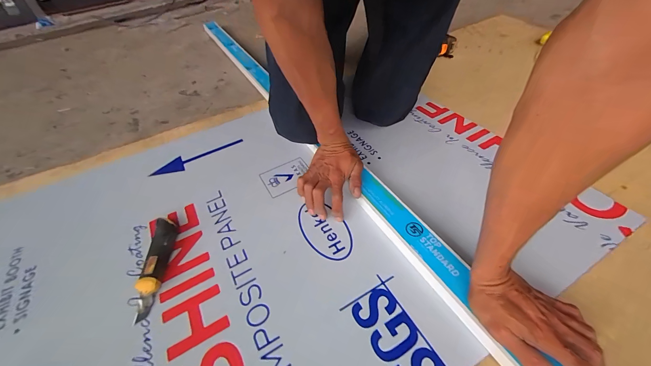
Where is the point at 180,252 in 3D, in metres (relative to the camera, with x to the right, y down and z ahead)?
(-0.231, 0.111, 0.442)

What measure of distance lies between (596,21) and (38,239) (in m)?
0.758

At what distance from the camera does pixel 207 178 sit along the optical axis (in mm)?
621

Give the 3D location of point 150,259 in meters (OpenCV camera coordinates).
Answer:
(-0.264, 0.115, 0.416)

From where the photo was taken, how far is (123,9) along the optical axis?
1426 mm

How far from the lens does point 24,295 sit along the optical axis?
41.5 centimetres

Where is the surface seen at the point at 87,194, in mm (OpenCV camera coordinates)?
(-469, 23, 544)

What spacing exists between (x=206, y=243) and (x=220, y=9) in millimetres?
1381

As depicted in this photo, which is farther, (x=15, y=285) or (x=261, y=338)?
(x=15, y=285)

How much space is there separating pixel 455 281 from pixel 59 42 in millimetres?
1699

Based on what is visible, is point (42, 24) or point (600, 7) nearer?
point (600, 7)

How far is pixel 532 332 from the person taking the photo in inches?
11.04

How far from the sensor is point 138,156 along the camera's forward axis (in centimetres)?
61.8

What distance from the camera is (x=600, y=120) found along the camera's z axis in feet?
0.544

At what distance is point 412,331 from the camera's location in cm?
34.0

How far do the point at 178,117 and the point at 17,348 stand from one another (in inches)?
21.33

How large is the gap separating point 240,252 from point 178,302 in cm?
10.4

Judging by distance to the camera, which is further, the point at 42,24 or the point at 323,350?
the point at 42,24

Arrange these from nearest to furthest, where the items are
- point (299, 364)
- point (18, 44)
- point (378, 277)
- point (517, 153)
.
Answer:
point (517, 153), point (299, 364), point (378, 277), point (18, 44)

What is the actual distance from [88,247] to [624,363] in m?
0.759

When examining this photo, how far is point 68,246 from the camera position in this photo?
47.0cm

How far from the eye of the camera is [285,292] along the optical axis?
385mm

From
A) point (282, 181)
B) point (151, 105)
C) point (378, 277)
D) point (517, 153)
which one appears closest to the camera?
point (517, 153)
